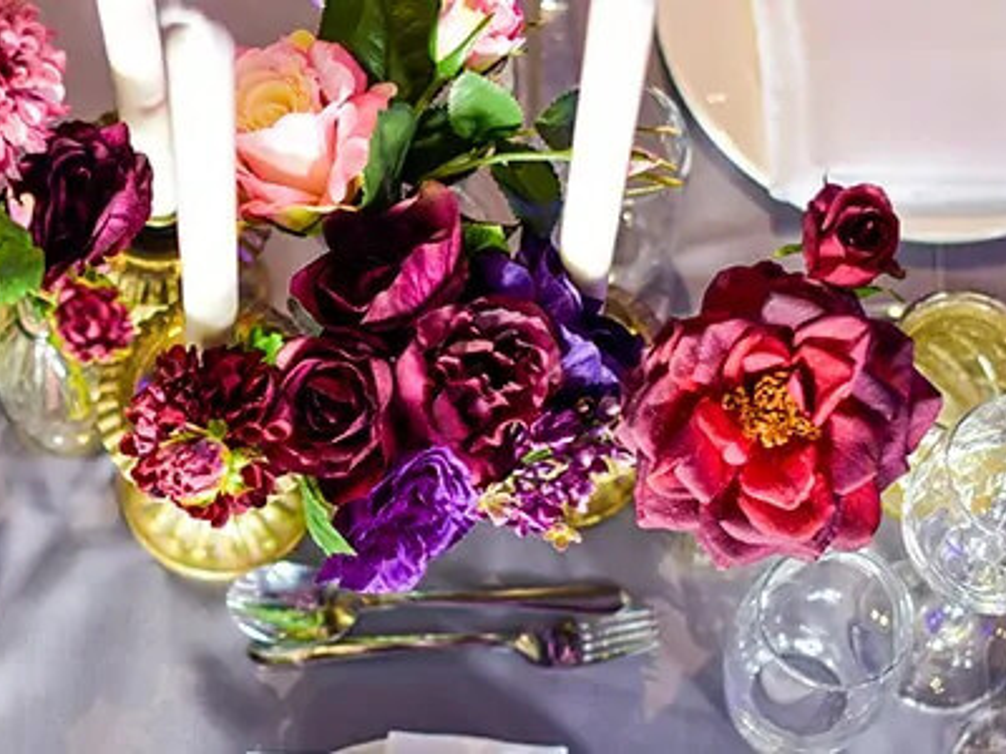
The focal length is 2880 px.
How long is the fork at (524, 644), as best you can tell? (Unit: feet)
0.6 ft
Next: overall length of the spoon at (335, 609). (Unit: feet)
0.6 ft
